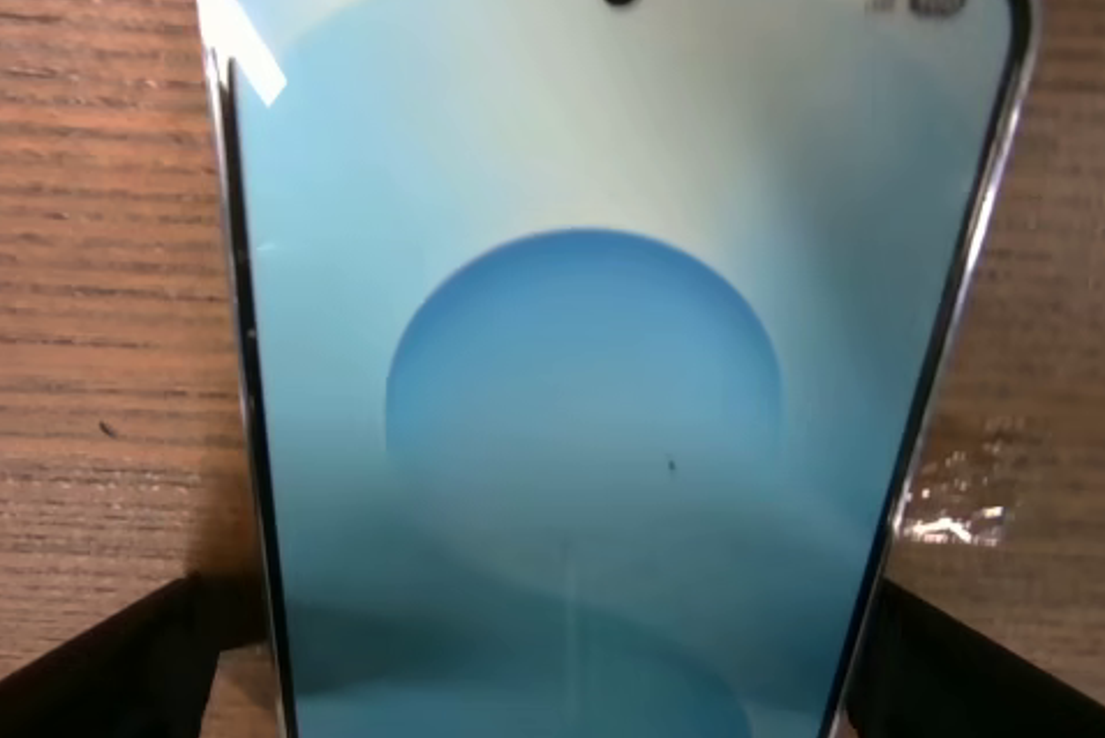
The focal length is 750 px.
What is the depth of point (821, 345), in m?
0.075
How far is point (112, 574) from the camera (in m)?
0.096
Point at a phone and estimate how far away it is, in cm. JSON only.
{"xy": [613, 156], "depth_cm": 6.8}
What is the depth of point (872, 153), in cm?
6.9
